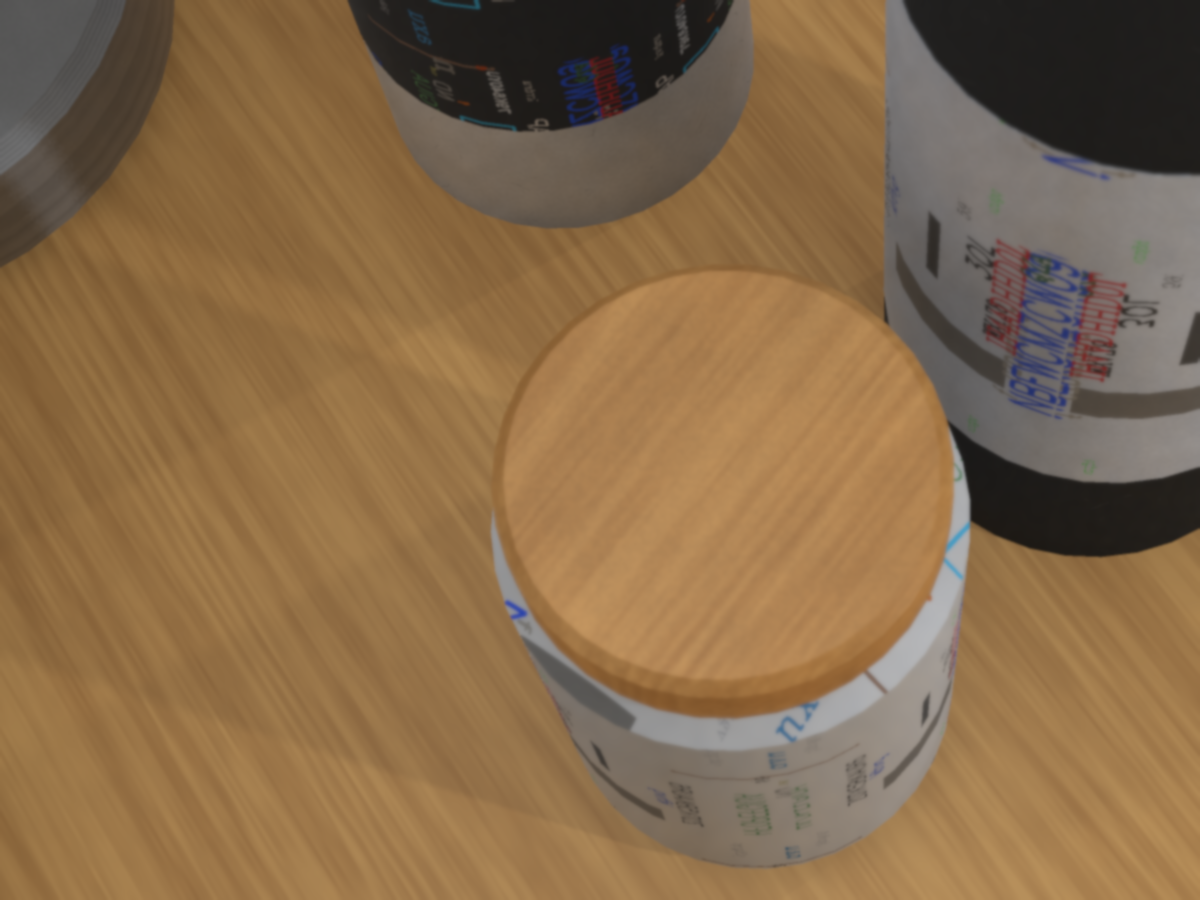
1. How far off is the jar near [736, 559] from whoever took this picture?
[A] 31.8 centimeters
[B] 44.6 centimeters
A
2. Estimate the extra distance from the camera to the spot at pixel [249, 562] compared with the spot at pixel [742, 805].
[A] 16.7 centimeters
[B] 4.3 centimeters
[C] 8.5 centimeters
C
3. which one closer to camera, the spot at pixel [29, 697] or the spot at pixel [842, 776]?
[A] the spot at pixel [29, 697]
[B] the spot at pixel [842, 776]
B
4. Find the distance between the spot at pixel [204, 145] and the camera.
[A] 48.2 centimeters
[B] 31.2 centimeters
A
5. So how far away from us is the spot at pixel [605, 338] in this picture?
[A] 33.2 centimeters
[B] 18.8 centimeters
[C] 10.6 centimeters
A
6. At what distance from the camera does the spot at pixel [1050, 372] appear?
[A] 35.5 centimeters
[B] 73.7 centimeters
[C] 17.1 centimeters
A
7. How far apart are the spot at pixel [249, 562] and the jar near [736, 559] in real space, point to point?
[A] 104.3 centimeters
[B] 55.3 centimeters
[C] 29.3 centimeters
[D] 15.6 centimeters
D
